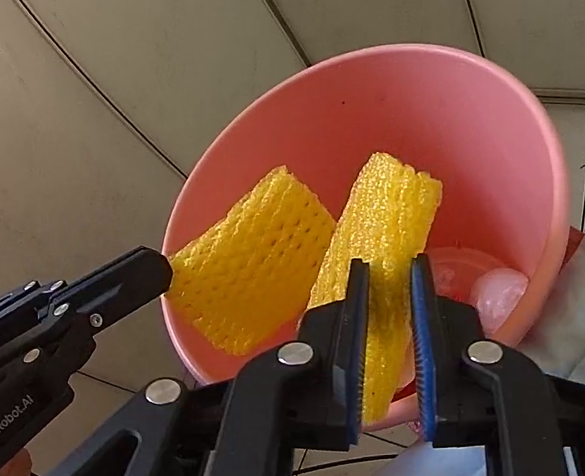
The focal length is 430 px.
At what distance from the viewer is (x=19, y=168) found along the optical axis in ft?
1.575

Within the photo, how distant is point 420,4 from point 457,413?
2.279 feet

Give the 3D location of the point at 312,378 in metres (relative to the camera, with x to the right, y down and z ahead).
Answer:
(0.003, 0.028, 0.082)

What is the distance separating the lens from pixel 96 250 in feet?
1.949

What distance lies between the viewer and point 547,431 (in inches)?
2.24

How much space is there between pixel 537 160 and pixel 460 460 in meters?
0.139

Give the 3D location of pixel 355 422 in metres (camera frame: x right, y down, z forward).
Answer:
(0.010, 0.033, 0.073)

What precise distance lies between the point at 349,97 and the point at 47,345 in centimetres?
24.1

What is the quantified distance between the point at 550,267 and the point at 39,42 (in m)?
0.594

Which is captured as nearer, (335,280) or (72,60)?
(335,280)

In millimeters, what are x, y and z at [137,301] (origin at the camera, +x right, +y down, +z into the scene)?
(-63, 27, 167)

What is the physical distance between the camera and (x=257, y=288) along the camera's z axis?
183mm

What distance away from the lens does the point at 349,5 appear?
678mm

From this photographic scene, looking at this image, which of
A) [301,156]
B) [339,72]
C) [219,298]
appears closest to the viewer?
[219,298]

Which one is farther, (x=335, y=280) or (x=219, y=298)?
(x=219, y=298)

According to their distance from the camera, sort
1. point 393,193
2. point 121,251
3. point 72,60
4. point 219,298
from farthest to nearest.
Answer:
1. point 121,251
2. point 72,60
3. point 219,298
4. point 393,193

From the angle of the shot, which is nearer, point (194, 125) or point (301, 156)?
point (301, 156)

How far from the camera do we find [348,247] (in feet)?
0.478

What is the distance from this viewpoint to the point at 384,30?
69.5 centimetres

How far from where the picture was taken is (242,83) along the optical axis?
749 millimetres

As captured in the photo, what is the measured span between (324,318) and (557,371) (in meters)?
0.093

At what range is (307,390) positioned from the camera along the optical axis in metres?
0.080

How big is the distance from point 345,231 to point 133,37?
562 mm
